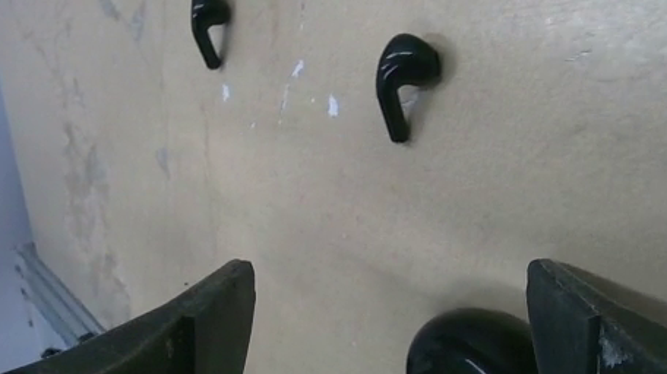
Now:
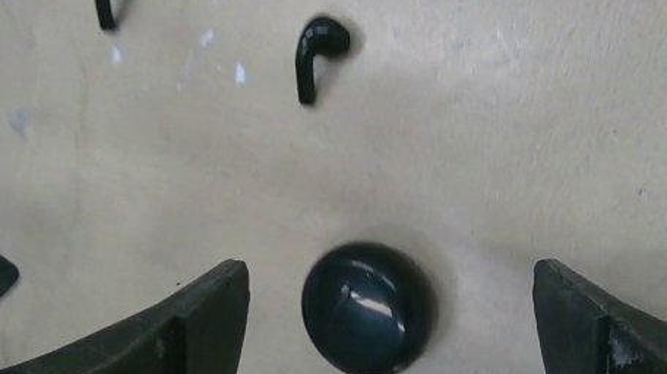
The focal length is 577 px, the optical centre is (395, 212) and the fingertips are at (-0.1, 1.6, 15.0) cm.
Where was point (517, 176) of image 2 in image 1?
[653, 212]
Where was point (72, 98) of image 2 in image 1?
[197, 136]
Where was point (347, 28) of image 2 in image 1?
[435, 46]
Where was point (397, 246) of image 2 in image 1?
[517, 308]
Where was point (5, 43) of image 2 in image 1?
[144, 85]
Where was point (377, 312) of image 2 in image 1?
out of view
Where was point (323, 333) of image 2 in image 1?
out of view
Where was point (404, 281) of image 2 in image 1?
[517, 355]
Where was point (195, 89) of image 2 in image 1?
[294, 125]
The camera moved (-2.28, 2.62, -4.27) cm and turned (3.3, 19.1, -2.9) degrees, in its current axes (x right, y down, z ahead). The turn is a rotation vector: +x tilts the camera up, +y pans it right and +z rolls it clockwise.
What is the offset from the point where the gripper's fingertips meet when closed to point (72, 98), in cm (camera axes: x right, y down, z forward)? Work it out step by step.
Match in image 1: (197, 136)
Lens distortion: small
With the camera's turn undone = (197, 136) rotated by (-3.3, -19.1, 2.9) degrees = (-49, 141)
Parallax in x = -49 − 72 = -121 px
Pixels from centre = -49 − 395 = -444 px
Depth = (focal length × move right − pixels from centre × move ahead) / parallax = (577 × (-2.28) − (-444) × (-4.27)) / (-121) = (-1315.56 − 1895.88) / (-121) = -3211.44 / (-121) = 26.5 cm
Right of the camera ≈ -15.0 cm
Down from the camera ≈ -5.3 cm
From the fingertips = (right, down, depth) − fingertips = (-15.0, -5.3, 26.5) − (-0.1, 1.6, 15.0) = (-14.9, -6.9, 11.5) cm
Between the fingers? no
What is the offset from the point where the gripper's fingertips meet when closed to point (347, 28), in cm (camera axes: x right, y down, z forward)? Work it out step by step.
Match in image 1: (435, 46)
Lens distortion: small
With the camera's turn undone = (435, 46) rotated by (-3.3, -19.1, 2.9) degrees = (248, 74)
Parallax in x = 248 − 347 = -99 px
Pixels from centre = 248 − 395 = -147 px
Depth = (focal length × move right − pixels from centre × move ahead) / parallax = (577 × (-2.28) − (-147) × (-4.27)) / (-99) = (-1315.56 − 627.69) / (-99) = -1943.25 / (-99) = 19.6 cm
Right of the camera = (x − centre x) × depth / focal length = (347 − 395) × 19.6 / 577 = -1.6 cm
Down from the camera = (y − centre y) × depth / focal length = (28 − 212) × 19.6 / 577 = -6.3 cm
From the fingertips = (right, down, depth) − fingertips = (-1.6, -6.3, 19.6) − (-0.1, 1.6, 15.0) = (-1.5, -7.9, 4.6) cm
Between the fingers? no
